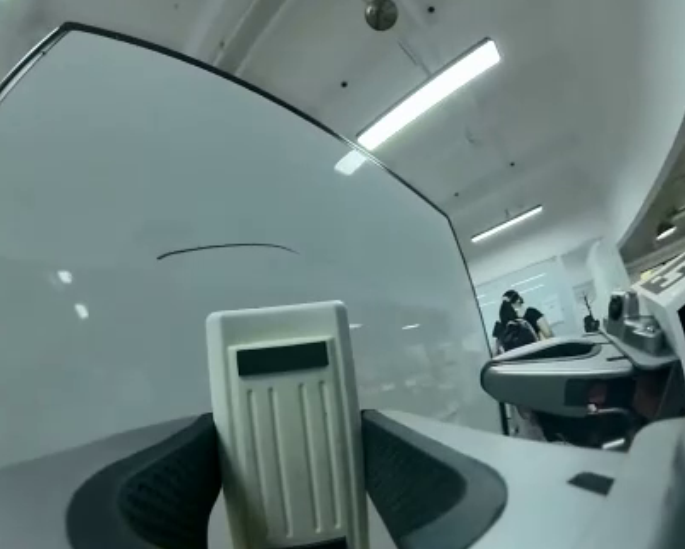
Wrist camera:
The spot at (259, 468) or the spot at (420, 210): which one is nearer the camera? -> the spot at (259, 468)
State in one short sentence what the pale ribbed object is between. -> The pale ribbed object is between the two dark gripper fingers.
Between the spot at (358, 62) and the ribbed eraser @ (283, 440), which is nearer the lens? -> the ribbed eraser @ (283, 440)
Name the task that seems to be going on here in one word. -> Erasing
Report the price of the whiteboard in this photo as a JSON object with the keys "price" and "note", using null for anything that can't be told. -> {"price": null, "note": "The price can't be told from the photo."}
